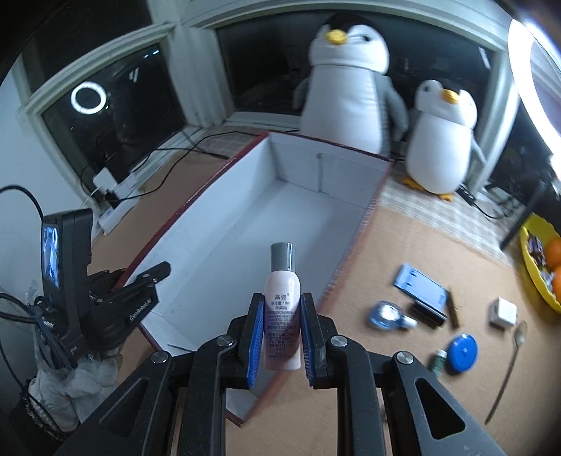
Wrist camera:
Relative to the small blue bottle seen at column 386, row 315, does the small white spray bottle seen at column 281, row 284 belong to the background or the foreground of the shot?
the foreground
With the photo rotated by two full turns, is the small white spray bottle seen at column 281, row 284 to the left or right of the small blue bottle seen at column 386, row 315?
left
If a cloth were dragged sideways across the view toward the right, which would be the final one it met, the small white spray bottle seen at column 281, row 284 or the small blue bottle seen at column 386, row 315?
the small blue bottle
